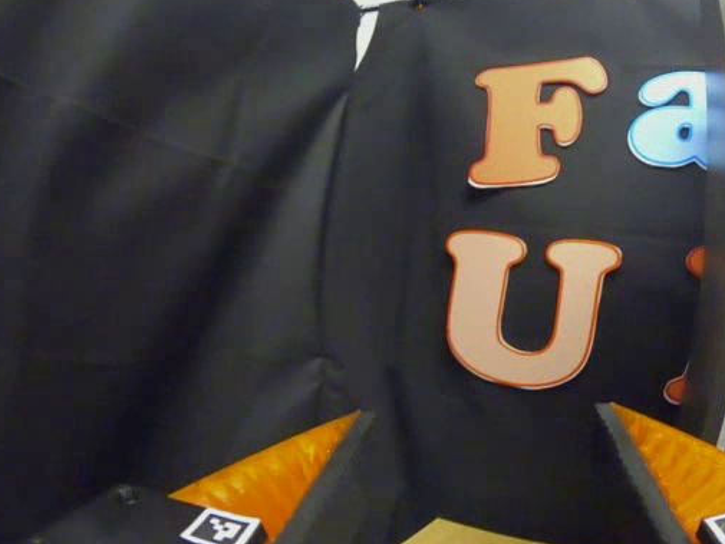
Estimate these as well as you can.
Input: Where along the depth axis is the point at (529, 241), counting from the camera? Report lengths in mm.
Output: 853 millimetres
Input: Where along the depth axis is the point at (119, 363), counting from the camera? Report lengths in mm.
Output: 612 millimetres
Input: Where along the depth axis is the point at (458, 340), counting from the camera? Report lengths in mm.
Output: 931 millimetres
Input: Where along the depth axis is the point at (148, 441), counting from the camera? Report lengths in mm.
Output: 651 millimetres
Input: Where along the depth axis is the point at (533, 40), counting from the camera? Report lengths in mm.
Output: 909 millimetres
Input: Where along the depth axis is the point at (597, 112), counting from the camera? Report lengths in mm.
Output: 800 millimetres
